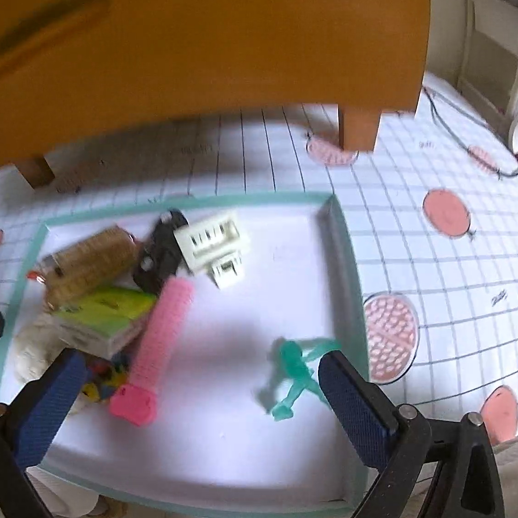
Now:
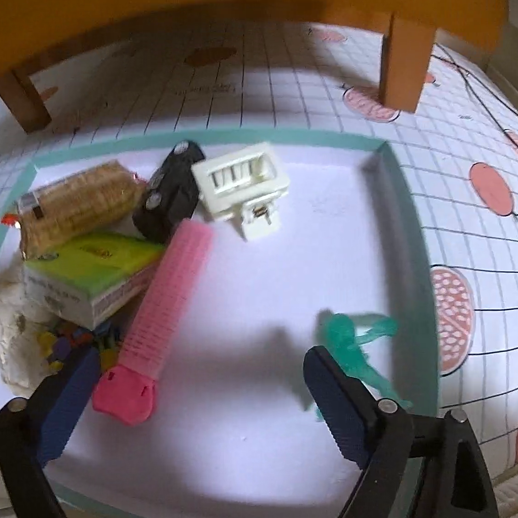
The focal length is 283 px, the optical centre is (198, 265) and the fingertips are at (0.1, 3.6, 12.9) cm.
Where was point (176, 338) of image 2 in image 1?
[168, 362]
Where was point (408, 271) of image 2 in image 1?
[349, 303]
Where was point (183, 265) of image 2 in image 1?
[171, 310]
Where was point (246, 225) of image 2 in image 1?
[217, 278]
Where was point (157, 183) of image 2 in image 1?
[149, 249]
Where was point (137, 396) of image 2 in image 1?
[143, 405]
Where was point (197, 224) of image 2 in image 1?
[180, 279]
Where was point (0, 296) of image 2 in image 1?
[30, 336]
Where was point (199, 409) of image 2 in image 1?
[188, 414]
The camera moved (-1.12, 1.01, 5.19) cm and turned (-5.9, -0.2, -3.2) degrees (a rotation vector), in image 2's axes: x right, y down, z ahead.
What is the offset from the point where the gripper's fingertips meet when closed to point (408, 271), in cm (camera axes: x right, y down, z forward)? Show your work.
In image 1: (349, 303)
Lens distortion: too large to triangulate
Depth by eye: about 12.3 cm
Right of the camera: about 11.5 cm
Down from the camera: about 0.4 cm
From the fingertips = (right, down, depth) - fingertips = (11.5, 0.4, 12.3) - (0.1, 3.6, 12.9) = (11.4, -3.2, -0.6) cm
Is that point where the fingertips would close? no
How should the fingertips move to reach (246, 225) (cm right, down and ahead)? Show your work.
In image 1: (217, 278)
Lens distortion: small
With the camera's turn undone = (217, 278) rotated by (5.9, 0.2, 3.2) degrees = (218, 250)
Disparity in x = 218 - 246 = -28 px
Pixels from centre = 218 - 198 = 20 px
Depth = (focal length * move right - pixels from centre * move ahead) / disparity = (283 * (-1.12) - 20 * 5.19) / (-28) = (-316.96 - 103.8) / (-28) = -420.76 / (-28) = 15.0 cm
Right of the camera = (x - centre x) * depth / focal length = (246 - 198) * 15.0 / 283 = 2.5 cm
Down from the camera = (y - centre y) * depth / focal length = (225 - 265) * 15.0 / 283 = -2.1 cm
From the fingertips = (right, down, depth) - fingertips = (2.5, -2.1, 15.0) - (0.1, 3.6, 12.9) = (2.4, -5.7, 2.1) cm
Is that point where the fingertips would close? no
